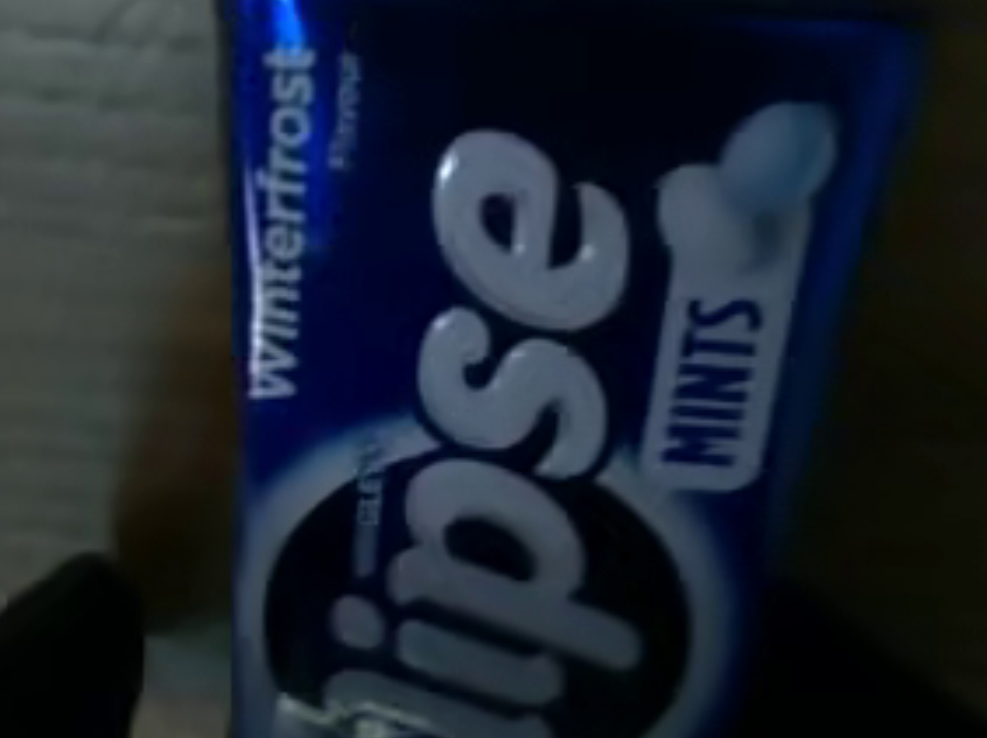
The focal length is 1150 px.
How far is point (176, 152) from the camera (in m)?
0.089
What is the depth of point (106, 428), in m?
0.097
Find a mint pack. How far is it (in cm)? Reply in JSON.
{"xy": [540, 414], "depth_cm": 6.5}
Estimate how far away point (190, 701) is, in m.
0.069
